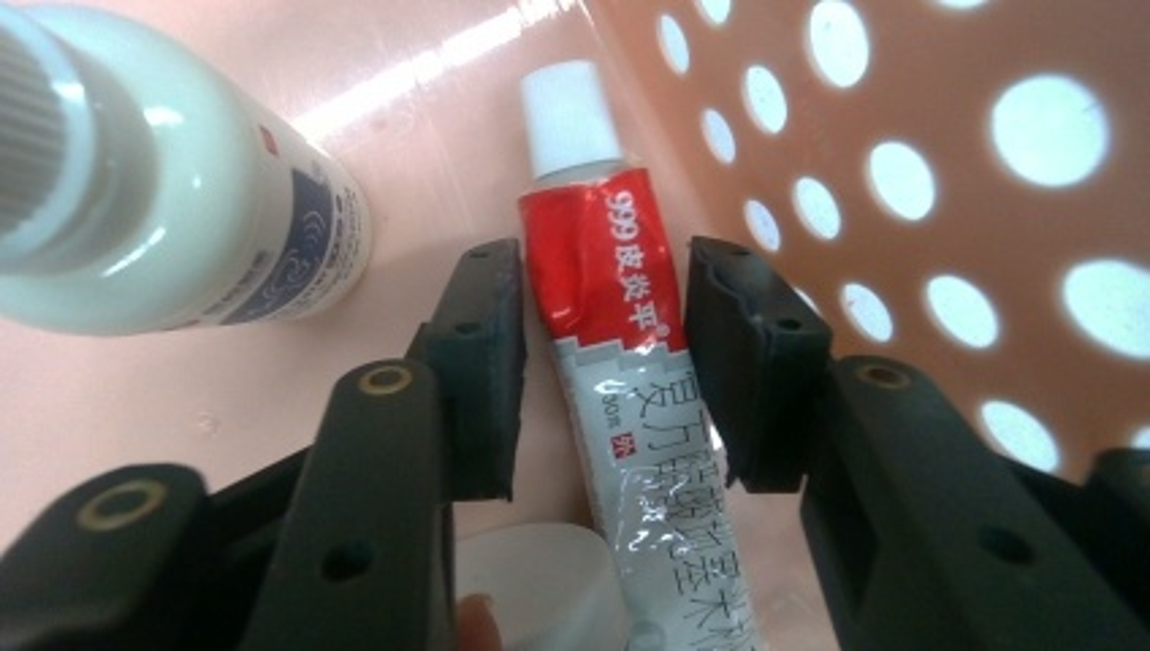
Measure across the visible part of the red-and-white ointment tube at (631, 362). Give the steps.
Physical size ≈ 1.9 cm
Endpoints: (564, 379), (685, 349)
Size in pixels = √((685 − 564)² + (379 − 349)²) = 125 px
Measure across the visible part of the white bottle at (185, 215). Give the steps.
Physical size ≈ 2.7 cm
Endpoints: (185, 50), (185, 326)
Size in pixels = 326 − 50 = 276 px
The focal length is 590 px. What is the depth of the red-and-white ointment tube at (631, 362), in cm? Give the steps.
Depth = focal length × physical size / size in pixels = 590 × 1.9 / 125 = 9.0 cm
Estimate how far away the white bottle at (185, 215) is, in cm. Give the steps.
Depth = focal length × physical size / size in pixels = 590 × 2.7 / 276 = 5.8 cm
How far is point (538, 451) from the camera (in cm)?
11.1
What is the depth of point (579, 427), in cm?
9.5
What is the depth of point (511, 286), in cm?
8.3
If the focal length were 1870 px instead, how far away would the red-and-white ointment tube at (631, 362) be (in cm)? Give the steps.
Depth = focal length × physical size / size in pixels = 1870 × 1.9 / 125 = 28.4 cm
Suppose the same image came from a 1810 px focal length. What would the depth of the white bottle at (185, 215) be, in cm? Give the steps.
Depth = focal length × physical size / size in pixels = 1810 × 2.7 / 276 = 17.7 cm
